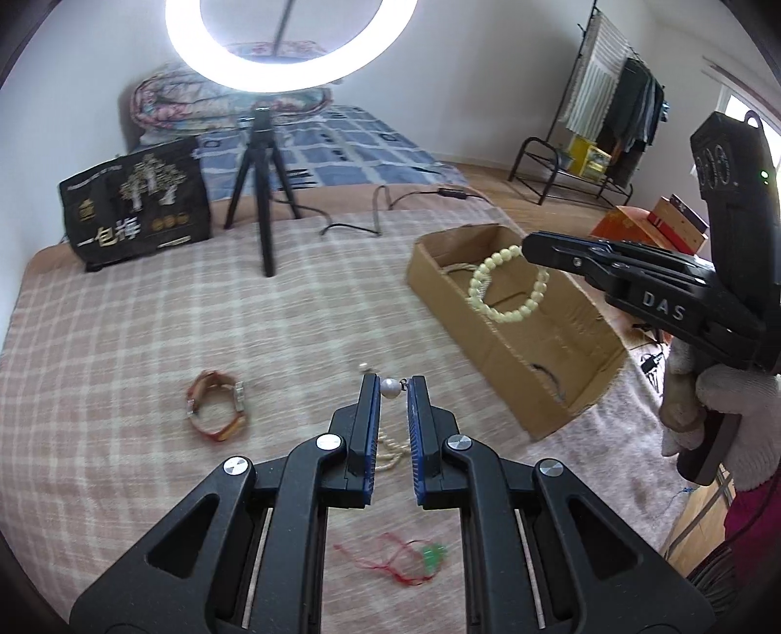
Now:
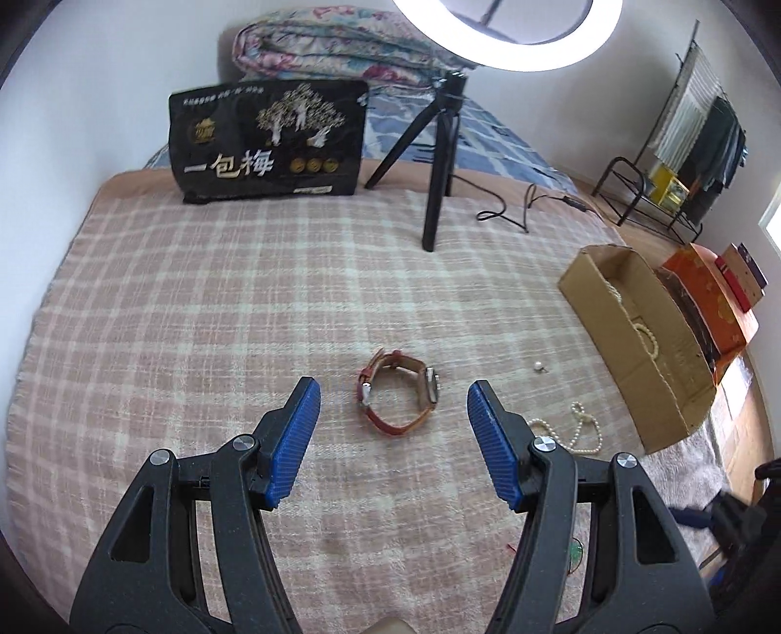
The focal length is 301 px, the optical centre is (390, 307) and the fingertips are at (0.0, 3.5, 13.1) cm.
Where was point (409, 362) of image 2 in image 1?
[225, 379]
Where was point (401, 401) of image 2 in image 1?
[227, 413]
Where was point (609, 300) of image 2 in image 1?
[443, 285]
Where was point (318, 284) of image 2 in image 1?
[169, 324]
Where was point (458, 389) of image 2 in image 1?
[275, 398]
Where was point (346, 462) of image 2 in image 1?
[184, 465]
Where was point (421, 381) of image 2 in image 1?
[233, 395]
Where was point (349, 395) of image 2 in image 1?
[186, 411]
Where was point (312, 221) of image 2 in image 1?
[173, 270]
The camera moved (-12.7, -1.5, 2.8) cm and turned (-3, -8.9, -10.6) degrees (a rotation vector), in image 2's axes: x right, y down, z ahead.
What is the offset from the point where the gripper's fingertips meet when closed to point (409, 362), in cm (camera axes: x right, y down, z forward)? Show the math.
In image 1: (225, 379)
Lens distortion: too large to triangulate
Estimated depth ≈ 22.1 cm
Right of the camera = (x - centre x) × depth / focal length = (409 - 390) × 22.1 / 301 = 1.4 cm
Down from the camera = (y - centre y) × depth / focal length = (362 - 307) × 22.1 / 301 = 4.0 cm
From the fingertips = (right, down, depth) - fingertips = (1.4, 4.0, 22.1) - (0.0, 3.5, 13.1) = (1.4, 0.5, 9.0) cm
Between the fingers? no
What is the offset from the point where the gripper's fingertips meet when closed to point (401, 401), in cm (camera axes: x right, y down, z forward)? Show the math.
In image 1: (227, 413)
Lens distortion: too large to triangulate
Estimated depth ≈ 21.5 cm
Right of the camera ≈ 0.8 cm
Down from the camera ≈ 7.0 cm
From the fingertips = (right, down, depth) - fingertips = (0.8, 7.0, 21.5) - (0.0, 3.5, 13.1) = (0.8, 3.5, 8.4) cm
Between the fingers? no
